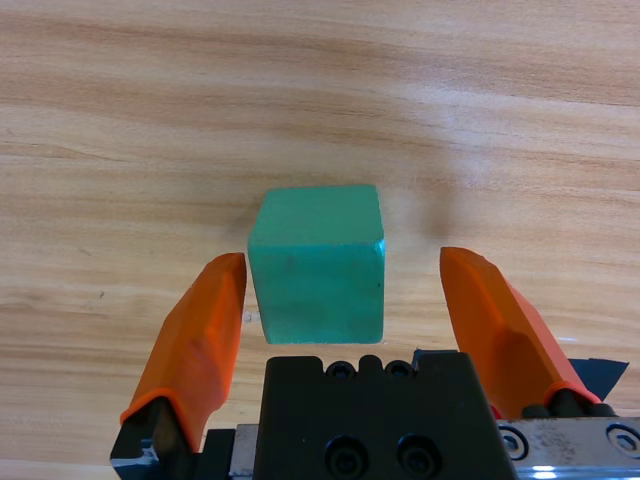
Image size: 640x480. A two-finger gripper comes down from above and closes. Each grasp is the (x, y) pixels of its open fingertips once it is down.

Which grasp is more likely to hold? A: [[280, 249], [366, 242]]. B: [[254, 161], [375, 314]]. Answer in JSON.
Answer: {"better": "B", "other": "too_narrow"}

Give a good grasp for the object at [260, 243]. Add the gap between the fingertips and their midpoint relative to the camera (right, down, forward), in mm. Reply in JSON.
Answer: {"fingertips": [[240, 249], [408, 242]], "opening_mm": 63, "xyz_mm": [2, 1, 147]}

